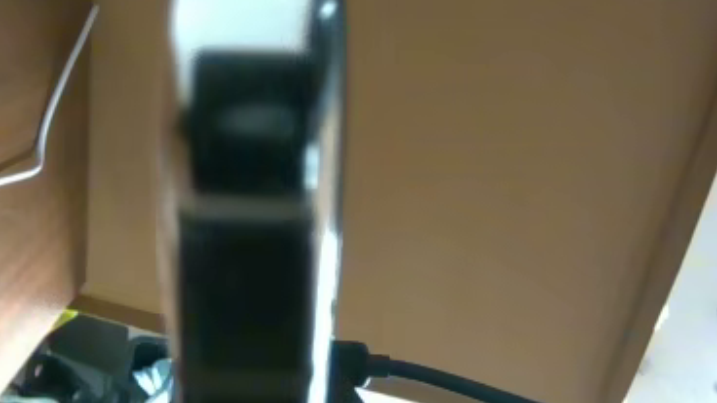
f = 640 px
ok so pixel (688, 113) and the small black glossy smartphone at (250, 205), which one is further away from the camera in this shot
Pixel (688, 113).

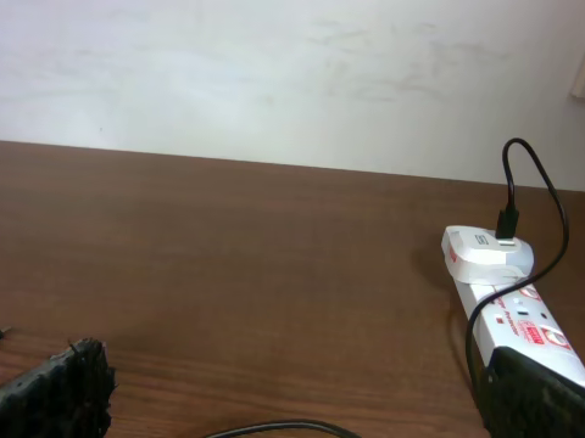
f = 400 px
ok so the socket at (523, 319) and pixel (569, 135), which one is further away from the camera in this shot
Pixel (569, 135).

